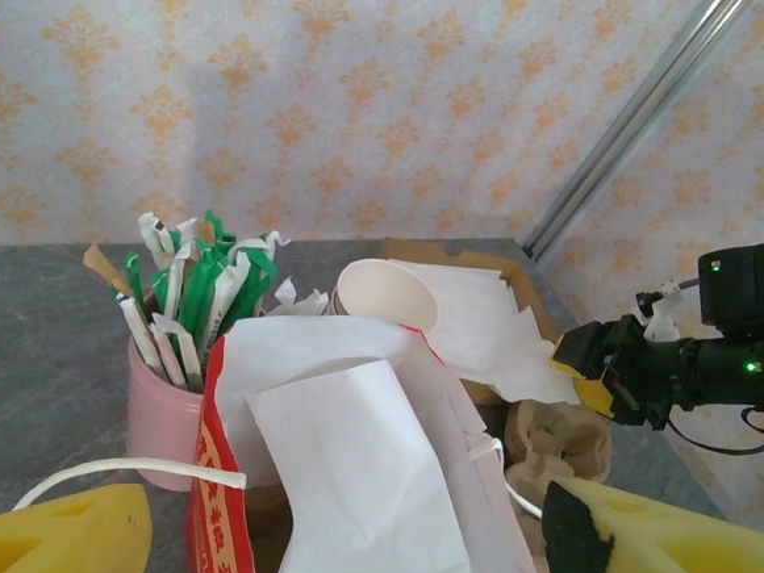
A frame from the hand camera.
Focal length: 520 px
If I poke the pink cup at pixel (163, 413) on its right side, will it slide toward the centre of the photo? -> No.
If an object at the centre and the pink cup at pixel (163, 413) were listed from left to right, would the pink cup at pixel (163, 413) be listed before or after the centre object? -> Before.
